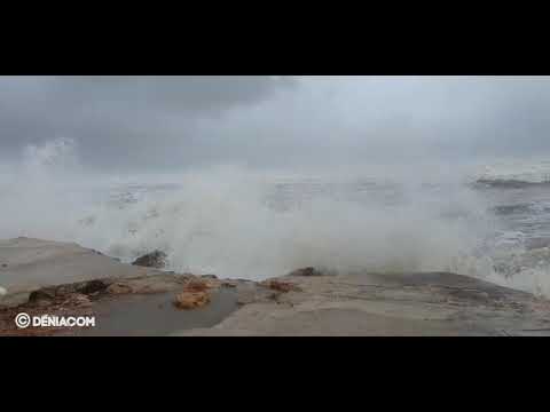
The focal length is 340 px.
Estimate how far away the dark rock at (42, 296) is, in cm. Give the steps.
Edge pixels: (28, 297), (53, 292)
Physical size ≈ 31.3 cm
Size in the image = √((53 − 28)² + (297 − 292)²) = 25 px
Depth = focal length × physical size ÷ size in the image = 340 × 31.3 ÷ 25 = 425.7 cm
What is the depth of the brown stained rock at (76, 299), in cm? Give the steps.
Edge pixels: (65, 299), (92, 303)
Physical size ≈ 33.2 cm
Size in the image = √((92 − 65)² + (303 − 299)²) = 27 px
Depth = focal length × physical size ÷ size in the image = 340 × 33.2 ÷ 27 = 418.1 cm
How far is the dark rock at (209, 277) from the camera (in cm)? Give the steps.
Edge pixels: (201, 276), (217, 277)
Physical size ≈ 27.9 cm
Size in the image = √((217 − 201)² + (277 − 276)²) = 16 px
Depth = focal length × physical size ÷ size in the image = 340 × 27.9 ÷ 16 = 592.9 cm
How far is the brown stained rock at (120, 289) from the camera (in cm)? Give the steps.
Edge pixels: (106, 290), (131, 288)
Physical size ≈ 33.6 cm
Size in the image = √((131 − 106)² + (290 − 288)²) = 25 px
Depth = focal length × physical size ÷ size in the image = 340 × 33.6 ÷ 25 = 457.0 cm
